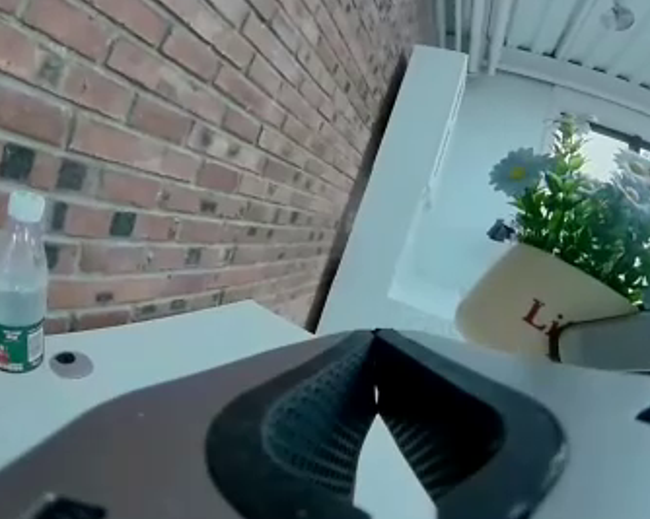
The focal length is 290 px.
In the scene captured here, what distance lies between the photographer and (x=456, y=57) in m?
1.017

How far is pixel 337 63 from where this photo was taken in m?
0.742

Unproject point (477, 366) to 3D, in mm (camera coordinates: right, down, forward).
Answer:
(45, 35, 84)

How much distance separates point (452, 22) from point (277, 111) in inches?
77.94

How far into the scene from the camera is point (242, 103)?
535 millimetres

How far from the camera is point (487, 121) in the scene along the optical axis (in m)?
1.929

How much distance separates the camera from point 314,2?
21.08 inches

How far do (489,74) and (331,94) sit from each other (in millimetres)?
1953

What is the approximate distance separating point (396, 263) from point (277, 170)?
662mm

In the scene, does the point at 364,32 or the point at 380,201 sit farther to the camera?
the point at 380,201

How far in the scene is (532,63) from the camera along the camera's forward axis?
5.541ft

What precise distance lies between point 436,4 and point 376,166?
1.290 m

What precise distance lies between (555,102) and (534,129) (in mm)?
350

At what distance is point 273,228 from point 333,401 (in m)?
0.769

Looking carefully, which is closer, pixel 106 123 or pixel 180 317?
pixel 106 123

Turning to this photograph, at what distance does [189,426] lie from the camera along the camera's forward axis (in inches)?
2.49

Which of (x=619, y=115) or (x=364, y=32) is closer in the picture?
(x=364, y=32)

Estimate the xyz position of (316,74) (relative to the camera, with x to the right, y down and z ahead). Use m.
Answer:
(-0.036, -0.490, 0.686)

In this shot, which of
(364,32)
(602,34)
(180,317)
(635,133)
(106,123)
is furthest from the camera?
(635,133)

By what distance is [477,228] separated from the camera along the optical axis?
204.0 cm

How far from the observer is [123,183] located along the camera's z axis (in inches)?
16.05

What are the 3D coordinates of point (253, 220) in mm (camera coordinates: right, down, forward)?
(-180, -94, 742)

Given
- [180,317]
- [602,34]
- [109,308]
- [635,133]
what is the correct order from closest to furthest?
1. [109,308]
2. [180,317]
3. [602,34]
4. [635,133]
